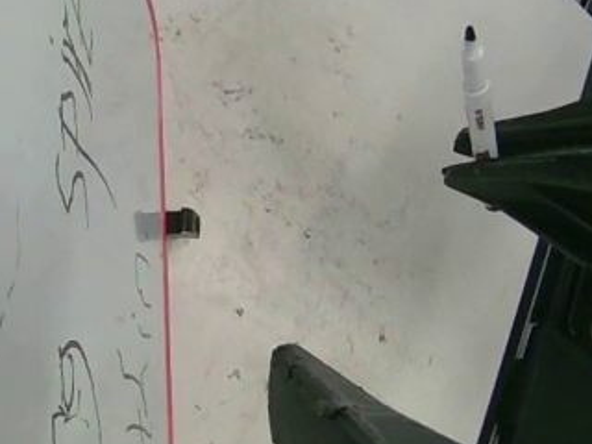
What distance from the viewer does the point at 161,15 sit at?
1.646 feet

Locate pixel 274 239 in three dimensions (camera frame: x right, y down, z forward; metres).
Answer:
(-0.015, 0.011, 0.504)

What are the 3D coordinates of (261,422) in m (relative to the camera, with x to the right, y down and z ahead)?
(-0.020, 0.114, 0.457)

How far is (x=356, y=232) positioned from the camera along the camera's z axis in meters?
0.549

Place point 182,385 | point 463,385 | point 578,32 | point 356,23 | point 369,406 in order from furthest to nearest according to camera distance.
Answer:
point 578,32
point 356,23
point 463,385
point 182,385
point 369,406

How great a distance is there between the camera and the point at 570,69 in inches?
30.20

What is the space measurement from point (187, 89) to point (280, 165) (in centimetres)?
7.7

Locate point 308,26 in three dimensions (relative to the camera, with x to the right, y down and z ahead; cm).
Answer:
(0.5, -13.5, 58.2)

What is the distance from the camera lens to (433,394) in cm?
54.7

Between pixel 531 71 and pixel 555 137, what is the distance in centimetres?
36.8

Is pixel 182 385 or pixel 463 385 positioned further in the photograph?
pixel 463 385

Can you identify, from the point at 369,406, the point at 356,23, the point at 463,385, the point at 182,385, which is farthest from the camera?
the point at 356,23

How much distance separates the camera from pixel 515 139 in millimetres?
389

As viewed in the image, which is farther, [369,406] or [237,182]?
[237,182]

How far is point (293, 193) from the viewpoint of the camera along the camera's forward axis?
52.5 cm

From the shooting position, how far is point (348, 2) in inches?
24.26

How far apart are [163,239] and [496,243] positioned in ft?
0.964

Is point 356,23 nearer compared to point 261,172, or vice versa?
point 261,172

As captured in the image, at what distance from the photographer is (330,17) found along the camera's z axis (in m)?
0.600

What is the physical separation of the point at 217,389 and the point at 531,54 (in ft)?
1.447

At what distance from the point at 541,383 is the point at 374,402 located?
0.532 metres

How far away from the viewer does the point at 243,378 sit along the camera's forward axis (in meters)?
0.459

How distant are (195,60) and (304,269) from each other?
14.8cm
